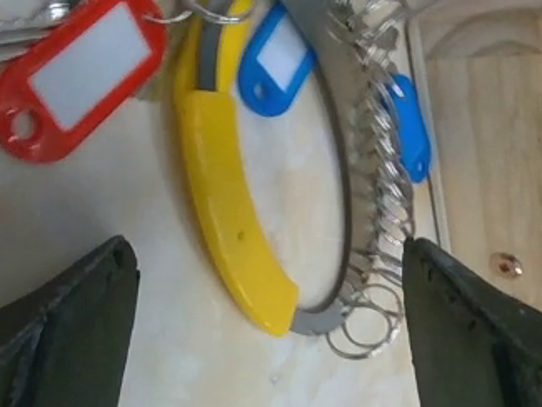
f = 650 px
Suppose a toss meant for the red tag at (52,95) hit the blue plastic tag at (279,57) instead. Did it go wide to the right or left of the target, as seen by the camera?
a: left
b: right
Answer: b
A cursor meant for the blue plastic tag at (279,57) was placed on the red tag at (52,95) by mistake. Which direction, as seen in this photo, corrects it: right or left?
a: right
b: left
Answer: a
